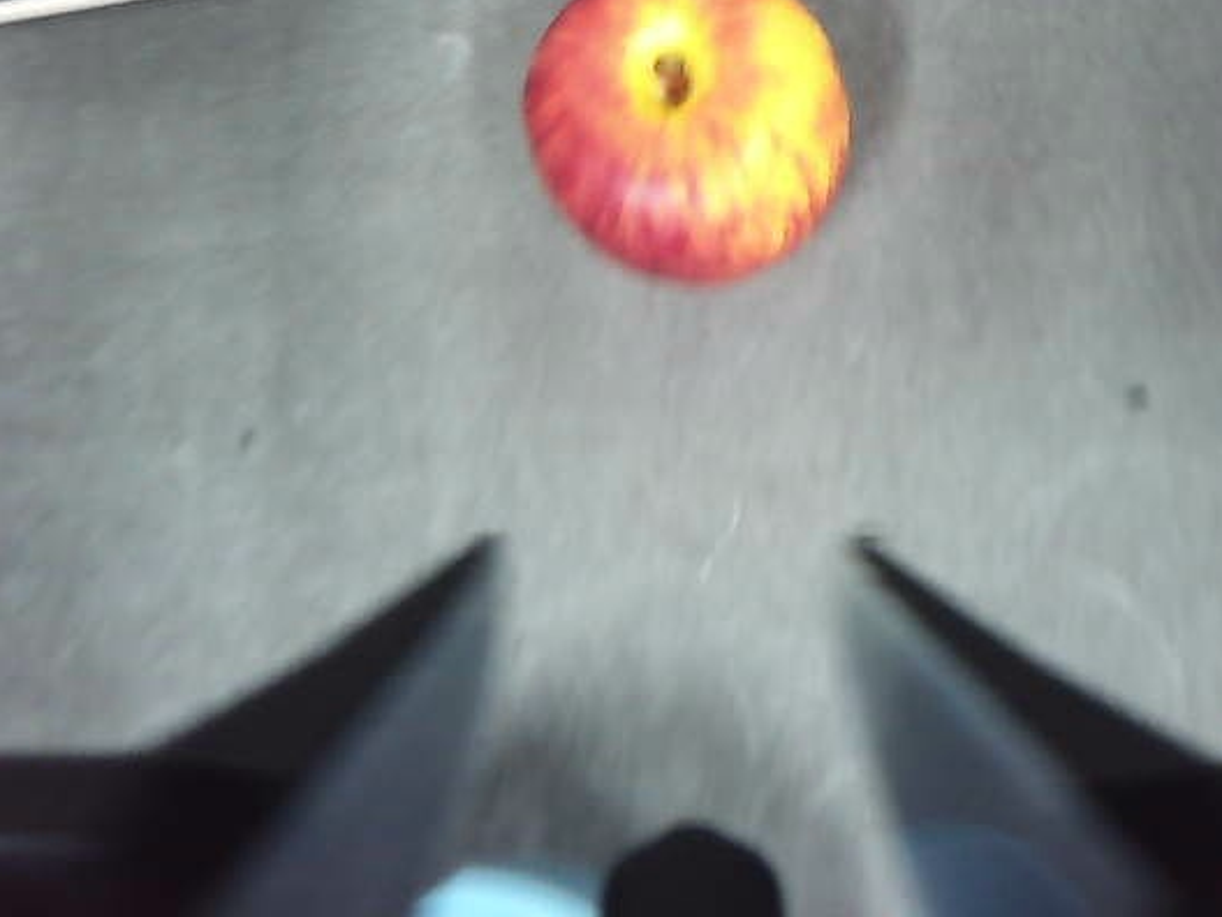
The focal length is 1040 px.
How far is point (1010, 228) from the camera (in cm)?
26.5
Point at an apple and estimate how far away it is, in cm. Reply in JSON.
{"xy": [688, 114], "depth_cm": 22.5}
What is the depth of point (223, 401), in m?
0.32
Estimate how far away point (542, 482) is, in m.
0.29
